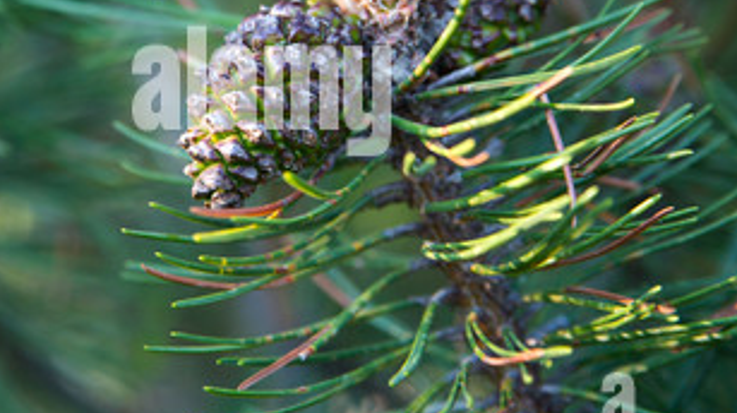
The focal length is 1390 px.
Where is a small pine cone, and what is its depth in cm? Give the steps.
Pixel: (246, 99)
Endpoints: (205, 200), (330, 8)
Size in pixels = √((330 − 205)² + (200 − 8)²) = 229 px
Actual size ≈ 4.0 cm
Distance = focal length × actual size ÷ size in pixels = 1390 × 4.0 ÷ 229 = 24.3 cm
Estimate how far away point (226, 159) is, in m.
0.241
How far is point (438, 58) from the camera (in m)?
0.263
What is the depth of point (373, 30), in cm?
25.8
